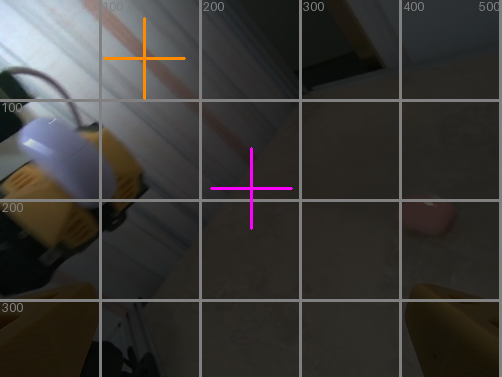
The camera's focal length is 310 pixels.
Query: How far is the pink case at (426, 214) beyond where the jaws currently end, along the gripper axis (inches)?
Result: 9.2 in.
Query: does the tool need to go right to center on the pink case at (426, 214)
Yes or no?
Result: yes
